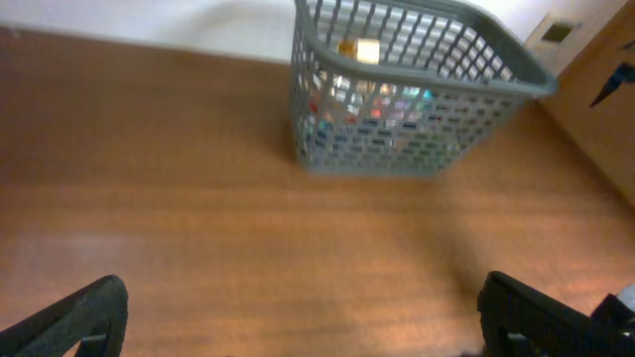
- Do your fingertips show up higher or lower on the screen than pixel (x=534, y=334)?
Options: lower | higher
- higher
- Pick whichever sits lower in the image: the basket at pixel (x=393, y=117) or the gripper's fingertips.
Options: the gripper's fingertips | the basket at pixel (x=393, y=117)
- the gripper's fingertips
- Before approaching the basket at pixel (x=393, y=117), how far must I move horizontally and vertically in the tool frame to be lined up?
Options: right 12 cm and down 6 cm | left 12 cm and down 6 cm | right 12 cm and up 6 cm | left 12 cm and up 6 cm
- right 12 cm and down 6 cm
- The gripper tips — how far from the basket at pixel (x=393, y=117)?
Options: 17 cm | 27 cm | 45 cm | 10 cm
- 45 cm
